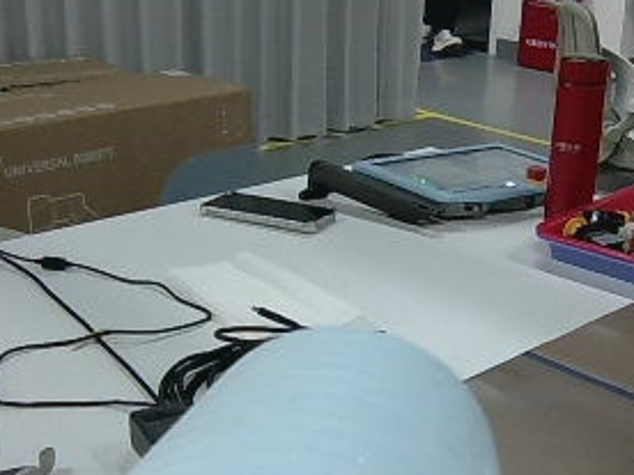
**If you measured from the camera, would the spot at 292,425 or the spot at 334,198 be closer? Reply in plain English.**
the spot at 292,425

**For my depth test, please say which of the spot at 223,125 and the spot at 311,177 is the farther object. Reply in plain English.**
the spot at 223,125

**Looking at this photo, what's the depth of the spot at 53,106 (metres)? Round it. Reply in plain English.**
Estimated at 3.0 m.

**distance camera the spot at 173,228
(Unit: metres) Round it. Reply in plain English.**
That's 1.3 m.

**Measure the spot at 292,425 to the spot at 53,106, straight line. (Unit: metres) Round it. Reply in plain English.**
About 2.9 m apart.

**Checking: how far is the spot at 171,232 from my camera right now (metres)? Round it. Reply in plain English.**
Somewhere near 1.3 m.

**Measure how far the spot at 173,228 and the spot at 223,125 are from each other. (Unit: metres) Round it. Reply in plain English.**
Straight line: 1.9 m.

